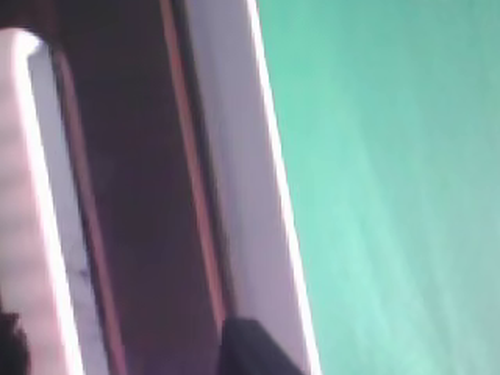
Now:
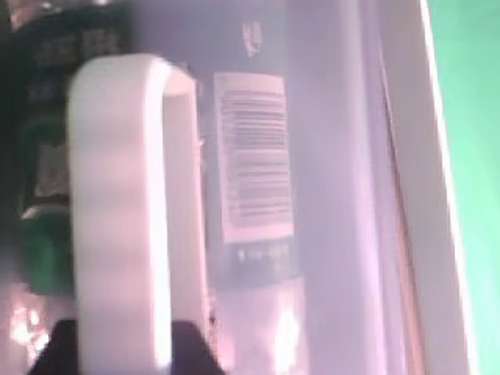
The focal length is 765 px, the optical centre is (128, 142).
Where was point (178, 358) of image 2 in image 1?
on the gripper
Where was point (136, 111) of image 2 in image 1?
moved
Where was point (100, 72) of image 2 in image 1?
moved
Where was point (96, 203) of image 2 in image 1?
moved
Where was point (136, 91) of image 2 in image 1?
moved
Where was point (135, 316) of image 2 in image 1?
moved
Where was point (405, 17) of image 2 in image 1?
out of view
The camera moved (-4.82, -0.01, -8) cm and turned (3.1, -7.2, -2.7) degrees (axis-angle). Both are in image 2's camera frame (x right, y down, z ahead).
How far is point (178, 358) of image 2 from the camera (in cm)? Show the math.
Same point in image 1: it moves with the camera, so can't triangulate
Depth by eye ≈ 9.9 cm
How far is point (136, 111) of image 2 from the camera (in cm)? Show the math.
Same point in image 1: it moved, so can't triangulate
Depth by eye ≈ 9.9 cm
